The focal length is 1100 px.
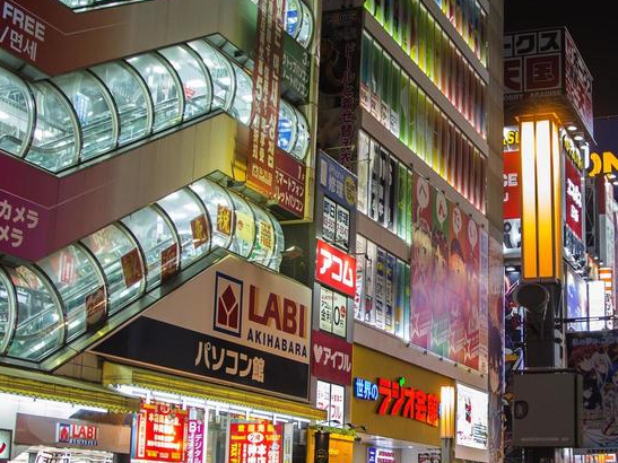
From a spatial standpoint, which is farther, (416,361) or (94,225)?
(416,361)

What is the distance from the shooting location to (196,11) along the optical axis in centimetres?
3154

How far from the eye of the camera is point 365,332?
4344cm

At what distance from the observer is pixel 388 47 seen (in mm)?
46839

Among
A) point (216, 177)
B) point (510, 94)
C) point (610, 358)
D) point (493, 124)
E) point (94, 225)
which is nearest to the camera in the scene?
point (94, 225)

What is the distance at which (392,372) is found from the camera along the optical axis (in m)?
46.1

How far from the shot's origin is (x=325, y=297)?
39744 millimetres

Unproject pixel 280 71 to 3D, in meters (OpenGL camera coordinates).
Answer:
(-0.83, 5.10, -35.85)

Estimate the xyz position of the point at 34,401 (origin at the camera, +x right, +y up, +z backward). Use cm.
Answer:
(-606, -383, -2560)

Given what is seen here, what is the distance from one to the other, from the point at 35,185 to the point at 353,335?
63.0 ft

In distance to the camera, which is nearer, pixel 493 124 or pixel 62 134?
pixel 62 134

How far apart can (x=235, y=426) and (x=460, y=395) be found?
20.4 meters

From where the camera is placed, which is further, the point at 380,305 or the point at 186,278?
the point at 380,305

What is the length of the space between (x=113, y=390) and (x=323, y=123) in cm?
1689

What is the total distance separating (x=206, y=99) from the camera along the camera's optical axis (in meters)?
32.2

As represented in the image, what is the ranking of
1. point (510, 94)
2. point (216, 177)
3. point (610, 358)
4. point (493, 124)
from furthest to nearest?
point (510, 94)
point (493, 124)
point (610, 358)
point (216, 177)

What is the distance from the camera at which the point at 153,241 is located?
1173 inches

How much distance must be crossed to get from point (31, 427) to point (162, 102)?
9.56 meters

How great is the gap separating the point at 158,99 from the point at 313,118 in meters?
8.85

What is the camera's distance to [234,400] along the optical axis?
32185 millimetres

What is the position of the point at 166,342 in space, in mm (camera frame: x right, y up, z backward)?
(-3669, -2942, -29601)

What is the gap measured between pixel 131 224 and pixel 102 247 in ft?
4.91

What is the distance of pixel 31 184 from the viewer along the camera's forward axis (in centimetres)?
2514
